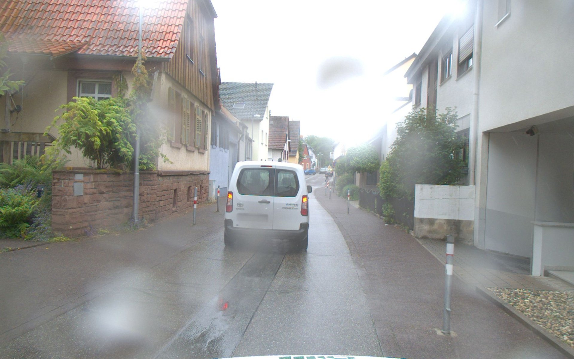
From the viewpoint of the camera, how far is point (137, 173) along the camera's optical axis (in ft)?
38.3

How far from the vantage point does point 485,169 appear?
12156 mm

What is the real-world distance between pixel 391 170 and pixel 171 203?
279 inches

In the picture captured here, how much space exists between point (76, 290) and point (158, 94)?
7976 millimetres

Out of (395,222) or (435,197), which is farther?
(395,222)

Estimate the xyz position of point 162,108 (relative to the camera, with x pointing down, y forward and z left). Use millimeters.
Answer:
(-1783, 13193, 3544)

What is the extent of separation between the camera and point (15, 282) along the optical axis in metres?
6.22

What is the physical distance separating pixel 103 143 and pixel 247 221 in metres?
3.86

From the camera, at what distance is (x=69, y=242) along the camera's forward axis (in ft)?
31.0

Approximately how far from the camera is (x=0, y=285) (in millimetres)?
6031

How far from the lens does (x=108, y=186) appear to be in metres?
10.8

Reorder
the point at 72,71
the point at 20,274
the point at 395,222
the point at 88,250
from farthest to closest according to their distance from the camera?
the point at 395,222
the point at 72,71
the point at 88,250
the point at 20,274

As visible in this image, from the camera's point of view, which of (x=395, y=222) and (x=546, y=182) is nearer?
(x=546, y=182)

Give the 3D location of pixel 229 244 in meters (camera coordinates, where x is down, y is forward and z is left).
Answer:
(1.30, 9.65, 1.25)

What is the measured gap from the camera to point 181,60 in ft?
49.4

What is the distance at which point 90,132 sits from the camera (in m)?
9.99

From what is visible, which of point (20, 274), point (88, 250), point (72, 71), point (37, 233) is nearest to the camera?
point (20, 274)

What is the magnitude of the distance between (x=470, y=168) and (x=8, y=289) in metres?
11.1

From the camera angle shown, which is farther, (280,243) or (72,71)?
(72,71)

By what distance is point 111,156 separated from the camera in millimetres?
11616

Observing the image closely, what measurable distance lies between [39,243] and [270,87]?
1800 inches

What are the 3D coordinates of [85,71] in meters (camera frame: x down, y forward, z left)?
(-2.67, 12.96, 5.55)

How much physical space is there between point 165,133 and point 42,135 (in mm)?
3110
